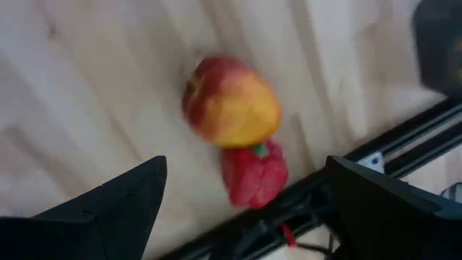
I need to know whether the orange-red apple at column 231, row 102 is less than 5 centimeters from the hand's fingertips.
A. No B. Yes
A. No
